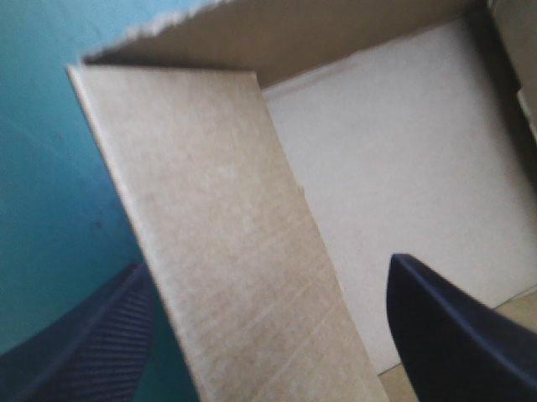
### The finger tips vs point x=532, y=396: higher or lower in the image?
higher

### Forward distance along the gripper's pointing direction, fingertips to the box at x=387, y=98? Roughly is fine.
~15 cm

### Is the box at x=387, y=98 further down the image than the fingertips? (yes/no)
no

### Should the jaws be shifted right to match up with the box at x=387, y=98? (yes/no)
yes

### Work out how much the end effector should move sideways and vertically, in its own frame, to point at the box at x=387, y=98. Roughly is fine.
right by 7 cm, up by 3 cm

